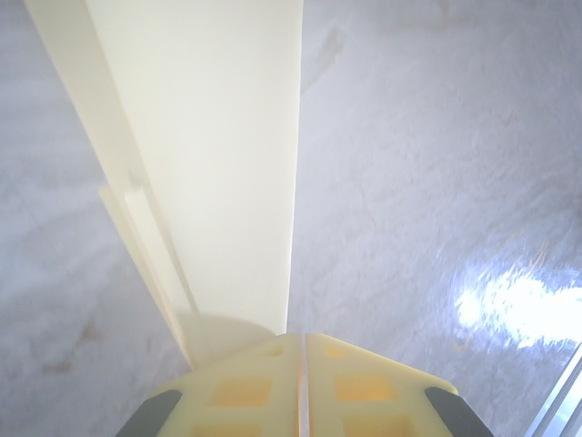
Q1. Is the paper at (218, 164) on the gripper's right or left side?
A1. Confirmed: left.

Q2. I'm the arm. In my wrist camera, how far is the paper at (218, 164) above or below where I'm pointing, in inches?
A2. Just 2.0 inches up.

